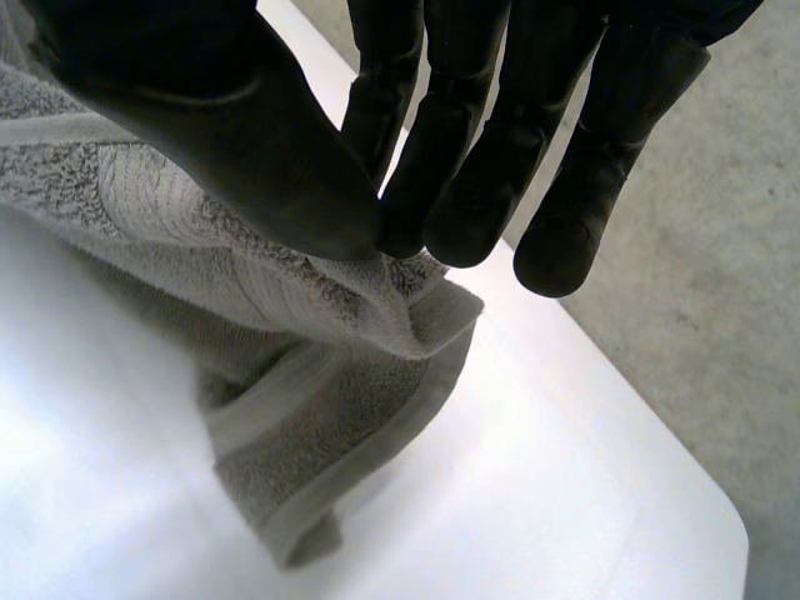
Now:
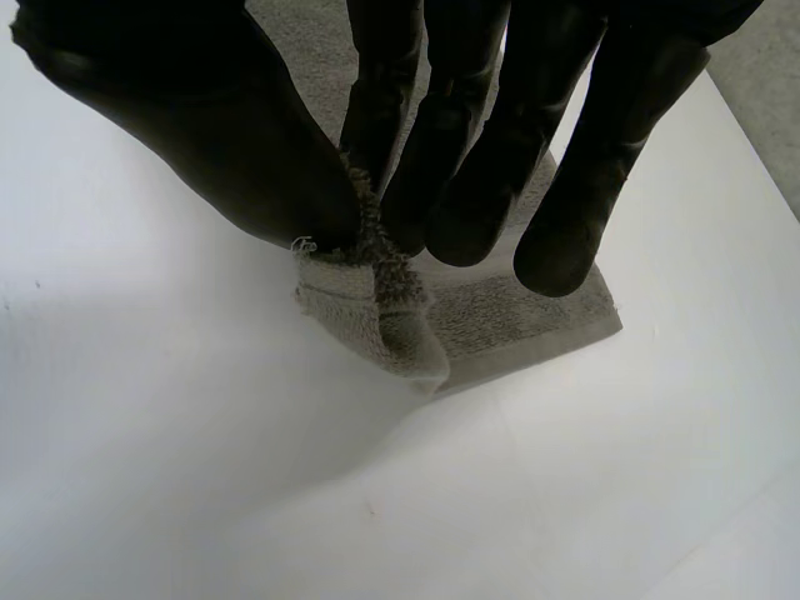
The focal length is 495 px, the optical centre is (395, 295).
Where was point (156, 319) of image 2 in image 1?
out of view
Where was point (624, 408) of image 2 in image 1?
[431, 571]
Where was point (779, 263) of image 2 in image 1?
[558, 354]
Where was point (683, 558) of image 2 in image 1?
out of view
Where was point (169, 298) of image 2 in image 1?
out of view
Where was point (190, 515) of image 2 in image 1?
out of view
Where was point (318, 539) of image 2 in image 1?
out of view
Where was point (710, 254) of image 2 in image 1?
[495, 362]
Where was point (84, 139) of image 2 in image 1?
out of view
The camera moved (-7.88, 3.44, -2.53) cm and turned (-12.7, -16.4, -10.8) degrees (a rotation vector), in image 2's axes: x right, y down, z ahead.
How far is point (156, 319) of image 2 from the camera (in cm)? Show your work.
In image 1: out of view, so can't triangulate
Estimated depth ≈ 25.3 cm
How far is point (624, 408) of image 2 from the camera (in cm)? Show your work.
In image 1: (431, 571)
Lens distortion: small
With the camera's turn undone = (431, 571) rotated by (12.7, 16.4, 10.8) degrees = (528, 465)
Disparity in x = 528 - 624 = -96 px
Pixels from centre = 528 - 395 = 133 px
Depth = (focal length × move right - pixels from centre × move ahead) / disparity = (495 × (-7.88) - 133 × (-2.53)) / (-96) = (-3900.6 - (-336.49)) / (-96) = -3564.11 / (-96) = 37.1 cm
